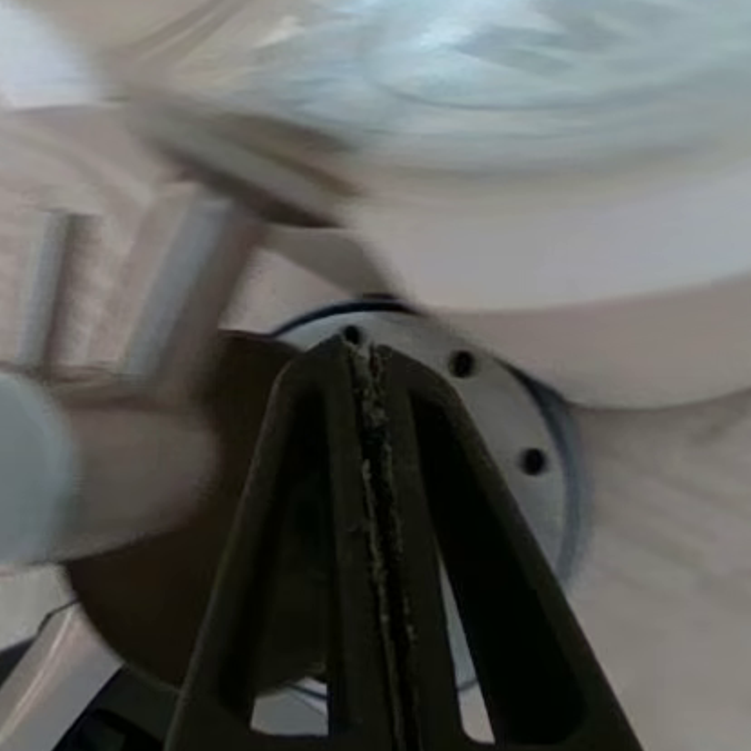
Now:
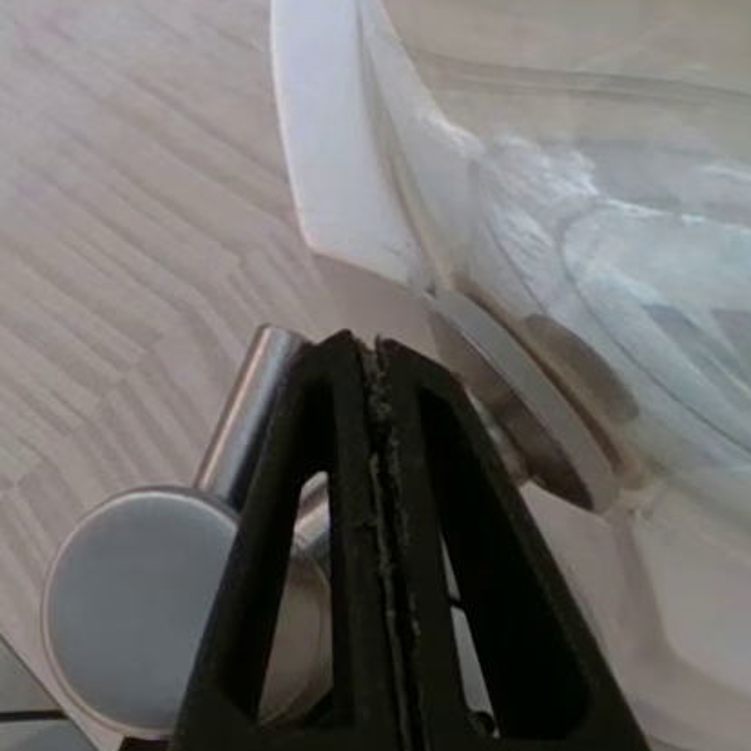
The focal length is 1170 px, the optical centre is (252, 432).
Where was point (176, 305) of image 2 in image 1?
[56, 152]
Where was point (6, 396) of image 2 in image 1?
out of view
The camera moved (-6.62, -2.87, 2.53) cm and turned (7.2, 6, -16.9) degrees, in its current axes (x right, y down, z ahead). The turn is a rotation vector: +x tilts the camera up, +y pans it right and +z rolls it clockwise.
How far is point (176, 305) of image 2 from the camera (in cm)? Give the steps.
Match in image 1: (56, 152)
Lens distortion: small
Without the rotation = (56, 152) rotated by (-7.2, -6, 16.9) degrees = (4, 236)
Shift in x = 4 - 176 = -172 px
Pixels from centre = 4 - 252 = -248 px
Depth = (focal length * move right - pixels from centre * move ahead) / shift = (1170 * (-6.62) - (-248) * 2.53) / (-172) = (-7745.4 - (-627.44)) / (-172) = -7117.96 / (-172) = 41.4 cm
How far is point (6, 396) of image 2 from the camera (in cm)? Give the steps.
Match in image 1: out of view, so can't triangulate
Depth ≈ 42.4 cm
